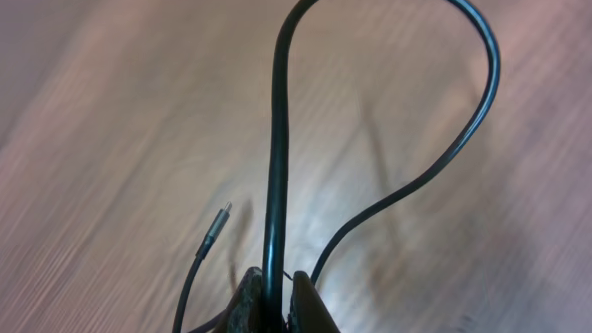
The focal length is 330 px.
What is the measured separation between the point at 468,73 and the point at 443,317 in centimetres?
16.7

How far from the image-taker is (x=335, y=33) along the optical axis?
26.4cm

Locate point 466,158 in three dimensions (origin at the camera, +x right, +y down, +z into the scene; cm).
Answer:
(11.6, -0.5, 22.3)

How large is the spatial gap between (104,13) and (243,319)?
384 millimetres

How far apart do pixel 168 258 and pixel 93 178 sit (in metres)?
0.114

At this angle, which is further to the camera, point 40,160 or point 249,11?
point 40,160

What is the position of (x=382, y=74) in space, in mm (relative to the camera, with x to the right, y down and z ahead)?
(65, -70, 248)

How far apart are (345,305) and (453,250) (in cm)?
8.1

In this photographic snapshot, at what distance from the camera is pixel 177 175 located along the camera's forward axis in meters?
0.278

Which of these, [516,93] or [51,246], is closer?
[516,93]

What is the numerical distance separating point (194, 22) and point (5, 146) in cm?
24.9

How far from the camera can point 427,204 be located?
0.735 feet

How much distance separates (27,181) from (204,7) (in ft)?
0.827

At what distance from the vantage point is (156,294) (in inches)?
10.38

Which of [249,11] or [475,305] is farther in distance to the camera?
[249,11]

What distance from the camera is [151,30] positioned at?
0.314 meters

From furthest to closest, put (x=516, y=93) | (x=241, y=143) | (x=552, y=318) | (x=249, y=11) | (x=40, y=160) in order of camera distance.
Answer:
(x=40, y=160) > (x=249, y=11) > (x=241, y=143) > (x=516, y=93) > (x=552, y=318)

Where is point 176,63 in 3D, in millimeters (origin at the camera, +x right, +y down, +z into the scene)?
(-112, -96, 299)

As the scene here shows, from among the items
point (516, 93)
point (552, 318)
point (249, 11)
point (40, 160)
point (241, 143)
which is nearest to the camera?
point (552, 318)

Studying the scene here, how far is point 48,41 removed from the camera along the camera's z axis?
34.9 centimetres

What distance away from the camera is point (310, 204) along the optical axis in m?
0.245

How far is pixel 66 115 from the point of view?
324 mm

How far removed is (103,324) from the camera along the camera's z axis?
271 mm
